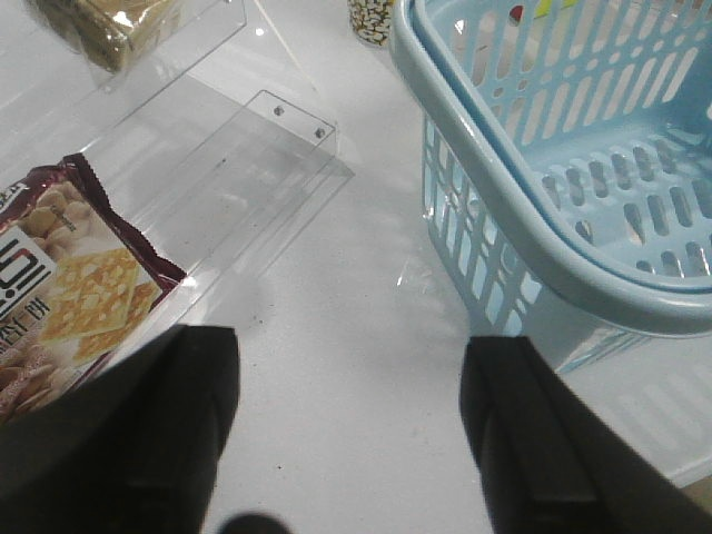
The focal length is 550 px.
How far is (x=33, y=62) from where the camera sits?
0.537 m

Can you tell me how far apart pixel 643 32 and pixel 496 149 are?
231mm

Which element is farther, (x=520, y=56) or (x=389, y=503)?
(x=520, y=56)

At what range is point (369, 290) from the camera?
40.2 cm

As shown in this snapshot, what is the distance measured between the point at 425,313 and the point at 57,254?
23.5 cm

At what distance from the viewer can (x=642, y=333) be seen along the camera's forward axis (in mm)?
201

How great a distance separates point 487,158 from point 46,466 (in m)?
0.197

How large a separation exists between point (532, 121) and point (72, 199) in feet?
1.036

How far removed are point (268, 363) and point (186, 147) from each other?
0.213m

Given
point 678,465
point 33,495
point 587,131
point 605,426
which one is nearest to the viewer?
point 33,495

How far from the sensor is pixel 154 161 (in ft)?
1.533

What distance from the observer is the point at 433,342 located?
0.381 metres

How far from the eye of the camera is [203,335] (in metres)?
0.113

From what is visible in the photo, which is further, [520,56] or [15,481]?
[520,56]

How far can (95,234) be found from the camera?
31.7 centimetres

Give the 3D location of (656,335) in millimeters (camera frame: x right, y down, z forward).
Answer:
(108, 33, 200)

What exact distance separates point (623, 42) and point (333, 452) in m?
0.334

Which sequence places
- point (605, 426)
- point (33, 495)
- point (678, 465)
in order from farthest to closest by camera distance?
point (678, 465), point (605, 426), point (33, 495)

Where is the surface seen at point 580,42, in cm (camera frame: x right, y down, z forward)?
(15.1, -13.7, 37.5)

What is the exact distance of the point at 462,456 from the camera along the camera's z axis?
341mm

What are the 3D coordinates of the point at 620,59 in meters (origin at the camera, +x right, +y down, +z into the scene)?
(0.185, -0.130, 0.389)

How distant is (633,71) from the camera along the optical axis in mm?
404

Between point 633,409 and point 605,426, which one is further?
point 633,409
